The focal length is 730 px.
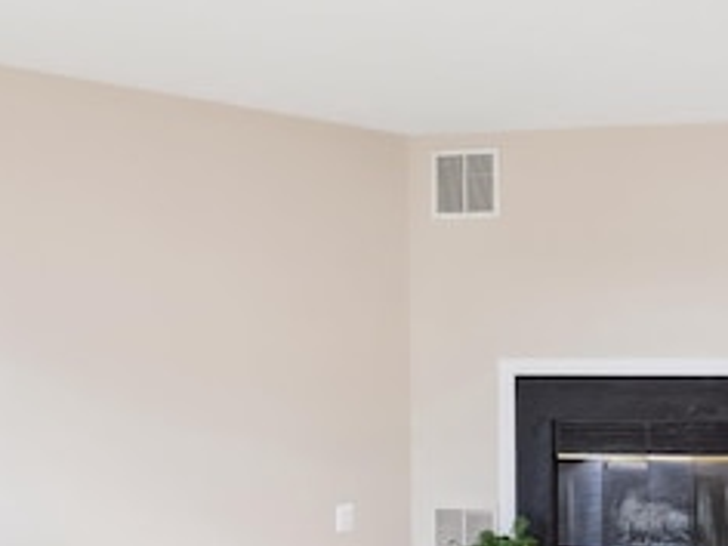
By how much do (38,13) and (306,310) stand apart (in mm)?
1444

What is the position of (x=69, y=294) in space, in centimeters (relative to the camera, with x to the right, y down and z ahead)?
(-103, 11, 317)

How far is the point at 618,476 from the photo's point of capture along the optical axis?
125 inches

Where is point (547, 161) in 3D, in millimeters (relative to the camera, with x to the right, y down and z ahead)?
(886, -512, 3376)

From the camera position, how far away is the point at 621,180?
3.24m

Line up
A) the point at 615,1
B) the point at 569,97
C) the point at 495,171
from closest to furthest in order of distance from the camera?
the point at 615,1 → the point at 569,97 → the point at 495,171

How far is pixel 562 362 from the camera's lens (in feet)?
10.7

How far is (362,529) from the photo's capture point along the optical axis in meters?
3.44

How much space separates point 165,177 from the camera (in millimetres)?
3322

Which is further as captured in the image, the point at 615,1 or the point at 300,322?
the point at 300,322

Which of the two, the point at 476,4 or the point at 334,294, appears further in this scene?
the point at 334,294

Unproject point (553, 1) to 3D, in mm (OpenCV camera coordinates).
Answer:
(574, -781, 2138)

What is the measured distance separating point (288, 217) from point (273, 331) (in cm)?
51

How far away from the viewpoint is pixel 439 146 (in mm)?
3622

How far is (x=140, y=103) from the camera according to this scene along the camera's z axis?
131 inches

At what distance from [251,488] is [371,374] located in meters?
0.72

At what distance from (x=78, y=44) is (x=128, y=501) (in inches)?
65.9

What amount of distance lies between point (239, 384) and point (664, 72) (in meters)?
2.15

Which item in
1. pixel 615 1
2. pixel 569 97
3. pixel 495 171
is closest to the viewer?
pixel 615 1

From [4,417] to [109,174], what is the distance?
98 cm

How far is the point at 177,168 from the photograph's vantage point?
3340 mm

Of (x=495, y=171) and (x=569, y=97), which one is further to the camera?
(x=495, y=171)

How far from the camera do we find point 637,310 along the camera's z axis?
315 centimetres
